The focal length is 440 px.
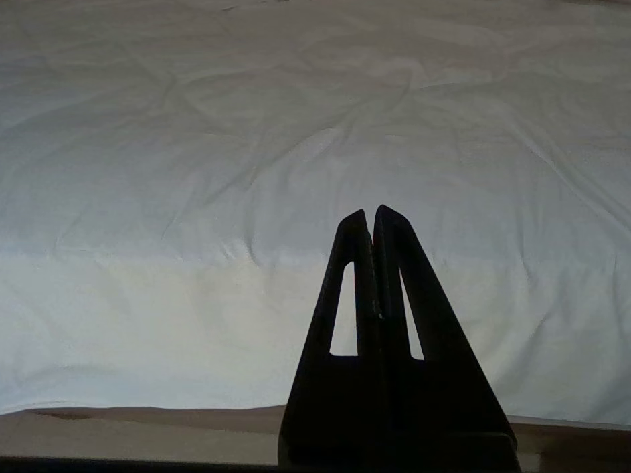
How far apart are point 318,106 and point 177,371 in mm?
337

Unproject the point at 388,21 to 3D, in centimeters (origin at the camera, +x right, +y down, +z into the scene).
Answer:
(11.9, -34.7, 69.6)

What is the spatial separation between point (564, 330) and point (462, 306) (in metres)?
0.095

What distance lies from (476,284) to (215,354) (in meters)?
0.270

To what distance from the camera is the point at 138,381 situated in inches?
19.78

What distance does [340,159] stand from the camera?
41.9 centimetres

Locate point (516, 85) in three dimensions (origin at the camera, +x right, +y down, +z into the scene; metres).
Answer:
(0.250, -0.186, 0.525)

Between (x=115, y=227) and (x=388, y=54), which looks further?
(x=388, y=54)

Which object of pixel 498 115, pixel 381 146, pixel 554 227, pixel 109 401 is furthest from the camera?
pixel 109 401

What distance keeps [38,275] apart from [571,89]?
62.2 cm

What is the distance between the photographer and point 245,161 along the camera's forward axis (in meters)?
0.431

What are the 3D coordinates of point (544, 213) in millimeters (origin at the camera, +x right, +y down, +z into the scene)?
(202, -21, 371)

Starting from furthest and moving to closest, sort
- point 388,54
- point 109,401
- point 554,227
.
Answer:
1. point 388,54
2. point 109,401
3. point 554,227

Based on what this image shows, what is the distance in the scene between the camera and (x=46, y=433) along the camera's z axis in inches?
31.70

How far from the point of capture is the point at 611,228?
1.171ft

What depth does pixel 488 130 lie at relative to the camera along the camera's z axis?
0.449 meters

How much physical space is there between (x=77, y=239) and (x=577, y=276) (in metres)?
0.444

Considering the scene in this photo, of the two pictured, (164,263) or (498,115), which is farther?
(498,115)

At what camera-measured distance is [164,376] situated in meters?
0.491

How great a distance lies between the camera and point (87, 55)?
0.645 m

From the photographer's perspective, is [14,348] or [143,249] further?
[14,348]

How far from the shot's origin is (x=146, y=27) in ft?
2.385
